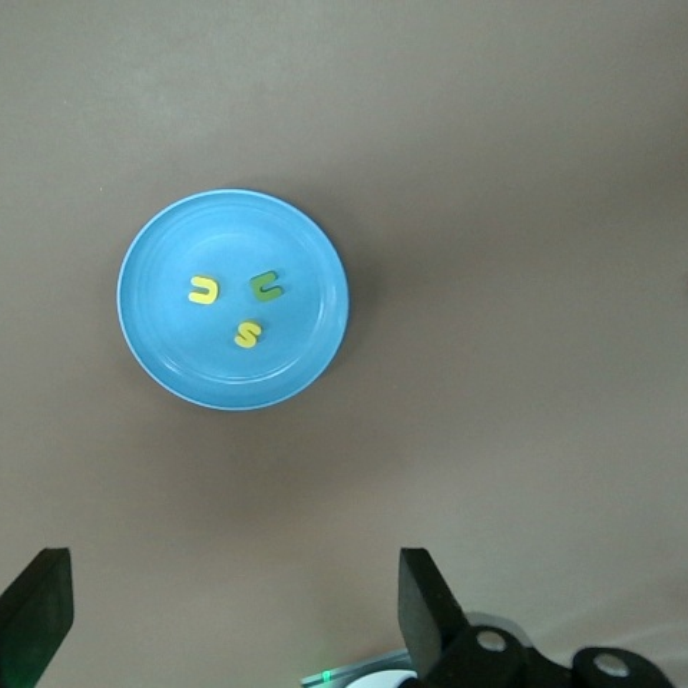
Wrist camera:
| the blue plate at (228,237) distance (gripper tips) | 35.0 centimetres |
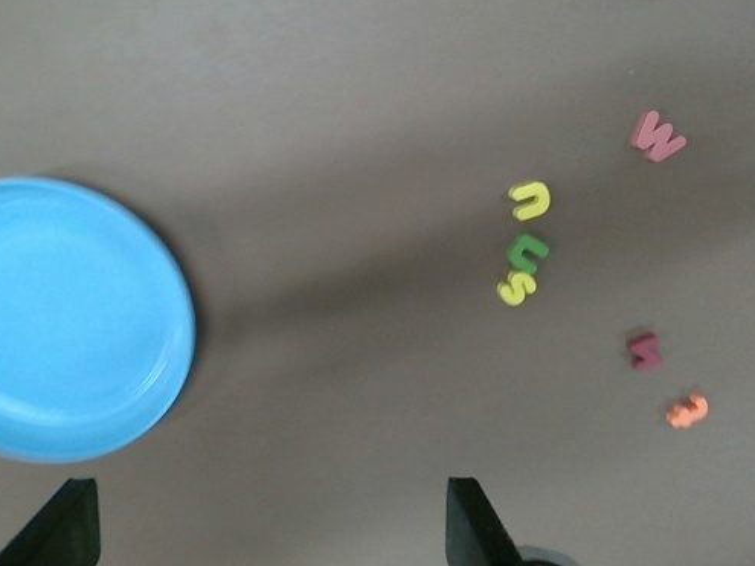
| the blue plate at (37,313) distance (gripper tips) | 29.7 centimetres |
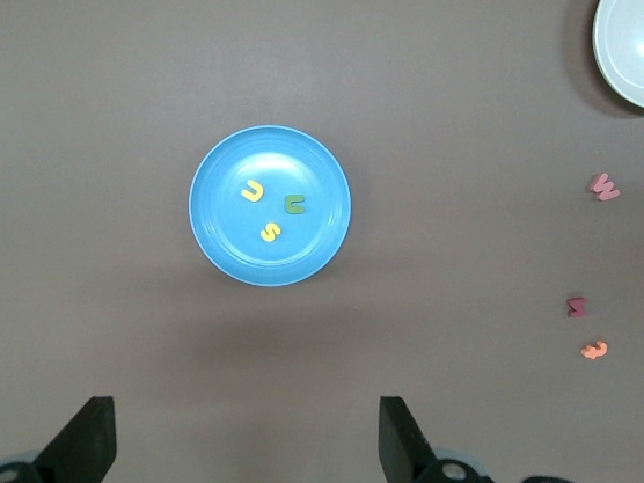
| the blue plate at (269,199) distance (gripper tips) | 41.7 centimetres |
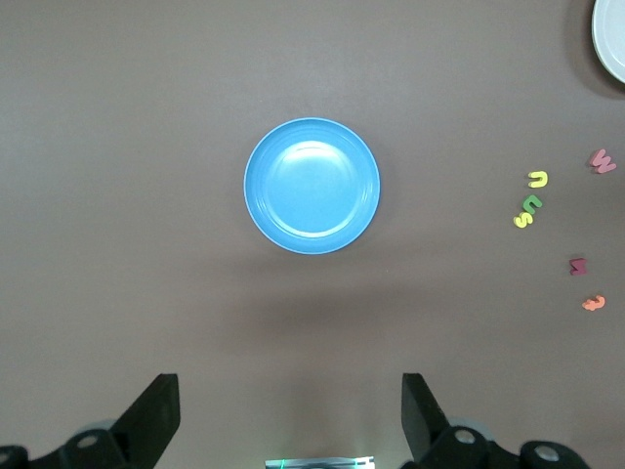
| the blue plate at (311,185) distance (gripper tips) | 42.8 centimetres |
